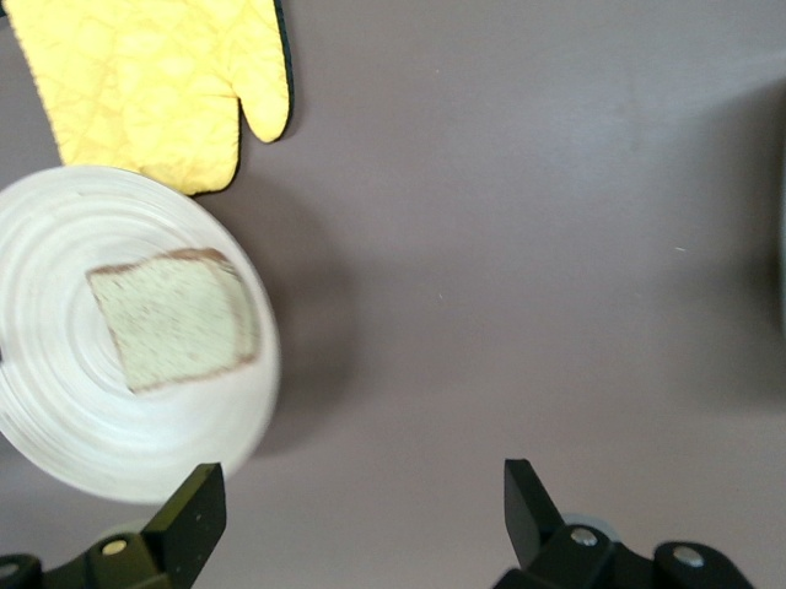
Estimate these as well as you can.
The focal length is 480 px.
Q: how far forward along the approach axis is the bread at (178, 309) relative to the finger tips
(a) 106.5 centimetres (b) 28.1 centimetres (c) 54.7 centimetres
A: (b) 28.1 centimetres
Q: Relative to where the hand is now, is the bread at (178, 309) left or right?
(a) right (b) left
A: (b) left
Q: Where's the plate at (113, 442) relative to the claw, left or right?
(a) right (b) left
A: (b) left
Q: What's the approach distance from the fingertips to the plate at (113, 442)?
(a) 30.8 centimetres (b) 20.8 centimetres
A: (a) 30.8 centimetres
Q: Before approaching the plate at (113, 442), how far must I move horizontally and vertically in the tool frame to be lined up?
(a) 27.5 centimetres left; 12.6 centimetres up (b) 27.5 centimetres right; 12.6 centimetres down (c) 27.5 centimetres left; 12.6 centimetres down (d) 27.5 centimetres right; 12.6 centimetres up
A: (c) 27.5 centimetres left; 12.6 centimetres down
